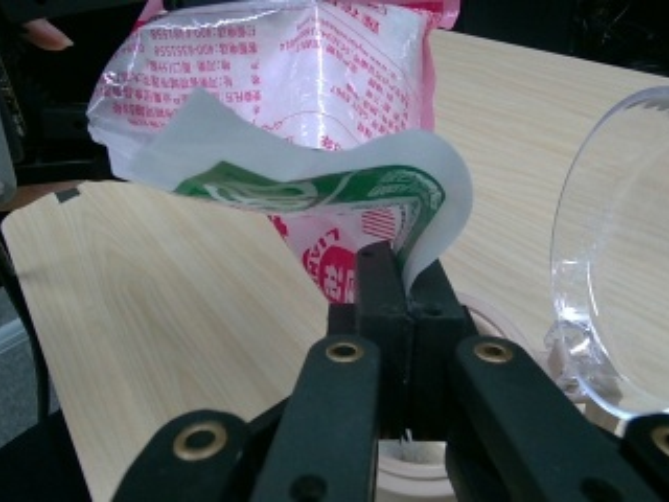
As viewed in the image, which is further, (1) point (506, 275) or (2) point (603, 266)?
(1) point (506, 275)

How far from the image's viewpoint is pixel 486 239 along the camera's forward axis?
0.323 metres

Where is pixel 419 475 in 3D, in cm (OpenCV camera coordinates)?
(4.0, 10.6, 21.2)

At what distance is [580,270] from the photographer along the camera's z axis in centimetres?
14.2

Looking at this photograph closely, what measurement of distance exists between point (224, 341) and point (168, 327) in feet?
0.155

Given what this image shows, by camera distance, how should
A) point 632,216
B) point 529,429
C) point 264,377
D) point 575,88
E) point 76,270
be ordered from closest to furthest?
1. point 529,429
2. point 632,216
3. point 264,377
4. point 76,270
5. point 575,88

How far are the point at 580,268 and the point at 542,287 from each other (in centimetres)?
15.2

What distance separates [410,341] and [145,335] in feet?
0.912

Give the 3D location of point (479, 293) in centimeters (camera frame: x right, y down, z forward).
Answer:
(9.4, 2.8, 28.9)

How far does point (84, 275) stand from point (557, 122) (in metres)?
0.437

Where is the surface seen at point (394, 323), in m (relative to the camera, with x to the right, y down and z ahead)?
(0.011, 0.013, 0.080)

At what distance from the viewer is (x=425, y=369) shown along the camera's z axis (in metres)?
0.082

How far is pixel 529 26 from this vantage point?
1.410m

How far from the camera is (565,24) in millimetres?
1373

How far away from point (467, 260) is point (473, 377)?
25.4cm

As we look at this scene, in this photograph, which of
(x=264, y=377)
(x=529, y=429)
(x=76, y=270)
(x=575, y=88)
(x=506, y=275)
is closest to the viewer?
(x=529, y=429)

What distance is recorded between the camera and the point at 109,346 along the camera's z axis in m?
0.315

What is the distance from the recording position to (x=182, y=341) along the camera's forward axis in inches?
12.03

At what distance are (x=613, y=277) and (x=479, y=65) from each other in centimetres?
46.4

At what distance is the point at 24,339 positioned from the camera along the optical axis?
123.2 centimetres

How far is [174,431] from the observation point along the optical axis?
0.061 meters

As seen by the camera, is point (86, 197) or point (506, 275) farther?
point (86, 197)

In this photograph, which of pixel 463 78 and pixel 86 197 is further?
pixel 463 78
